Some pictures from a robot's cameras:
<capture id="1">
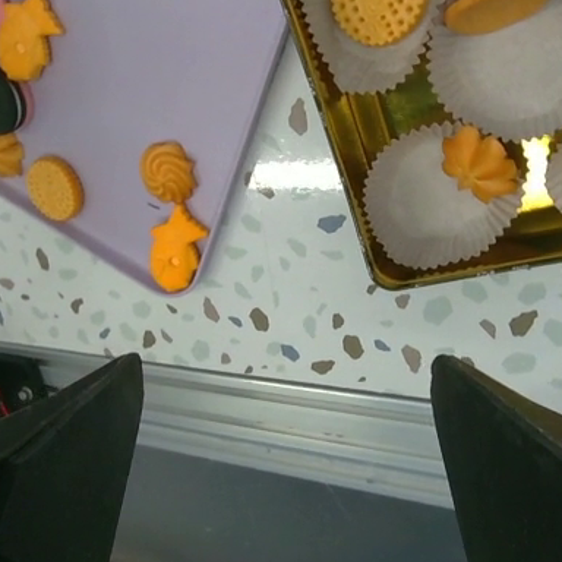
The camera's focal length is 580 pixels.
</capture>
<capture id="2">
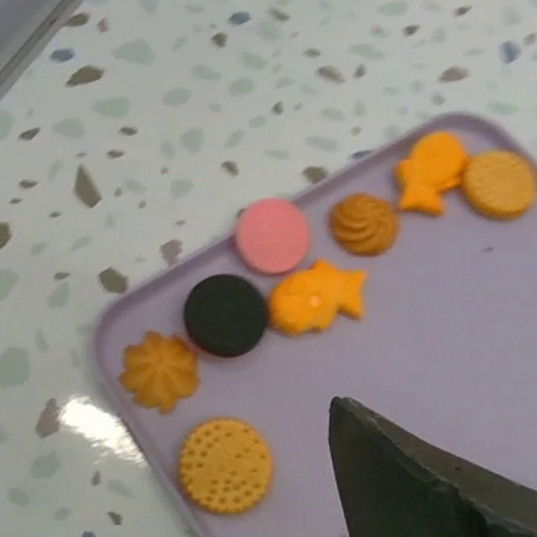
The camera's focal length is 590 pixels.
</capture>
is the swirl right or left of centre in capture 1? Left
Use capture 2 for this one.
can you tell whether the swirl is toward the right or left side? Right
